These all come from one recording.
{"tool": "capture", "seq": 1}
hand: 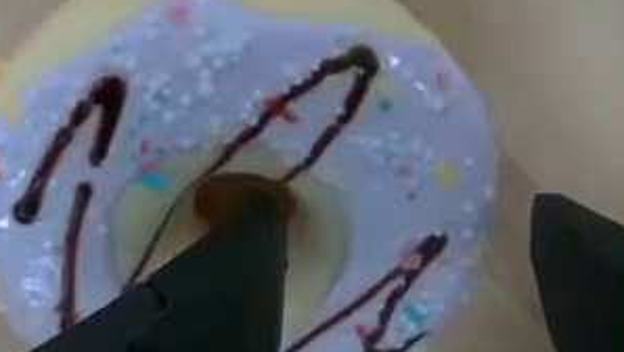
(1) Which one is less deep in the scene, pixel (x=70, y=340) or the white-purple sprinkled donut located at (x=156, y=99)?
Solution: Pixel (x=70, y=340) is nearer the lens.
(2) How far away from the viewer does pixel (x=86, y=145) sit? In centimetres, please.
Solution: I'd say 9.8 cm.
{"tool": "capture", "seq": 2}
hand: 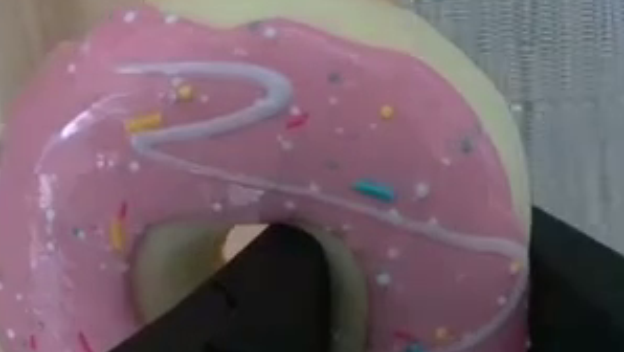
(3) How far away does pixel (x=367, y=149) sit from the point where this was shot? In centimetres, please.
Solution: Its depth is about 8.0 cm.
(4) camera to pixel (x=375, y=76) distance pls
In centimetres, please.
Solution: 8.0 cm or so.
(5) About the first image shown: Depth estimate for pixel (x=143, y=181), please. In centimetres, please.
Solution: Estimated at 10.2 cm.
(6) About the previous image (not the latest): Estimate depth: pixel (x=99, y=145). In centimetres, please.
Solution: It's roughly 9.8 cm from the lens.
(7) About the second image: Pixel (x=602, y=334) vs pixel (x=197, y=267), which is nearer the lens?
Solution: Pixel (x=602, y=334) is closest.
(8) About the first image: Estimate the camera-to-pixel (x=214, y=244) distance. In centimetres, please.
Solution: Roughly 8.8 cm.
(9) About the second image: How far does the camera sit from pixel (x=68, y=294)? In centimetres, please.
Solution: 9.2 cm or so.
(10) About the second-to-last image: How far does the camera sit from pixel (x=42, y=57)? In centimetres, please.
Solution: 9.6 cm, roughly.
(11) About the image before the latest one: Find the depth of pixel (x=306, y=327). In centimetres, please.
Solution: Close to 11.8 cm.
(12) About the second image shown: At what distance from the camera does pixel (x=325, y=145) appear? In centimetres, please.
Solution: 8.0 cm from the camera.
